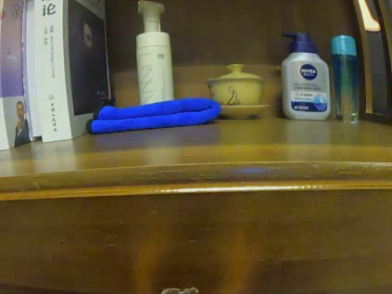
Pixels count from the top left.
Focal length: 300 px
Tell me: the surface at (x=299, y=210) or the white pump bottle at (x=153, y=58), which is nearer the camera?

surface at (x=299, y=210)

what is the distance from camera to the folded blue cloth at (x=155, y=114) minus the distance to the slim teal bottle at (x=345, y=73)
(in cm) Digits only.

-5.4

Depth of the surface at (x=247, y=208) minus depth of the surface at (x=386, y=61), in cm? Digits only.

-24.5

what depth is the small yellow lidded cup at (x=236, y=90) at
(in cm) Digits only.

36.7

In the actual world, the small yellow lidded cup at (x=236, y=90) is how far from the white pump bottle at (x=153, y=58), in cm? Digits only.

10.9

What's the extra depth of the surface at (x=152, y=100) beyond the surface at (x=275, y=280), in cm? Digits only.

24.5

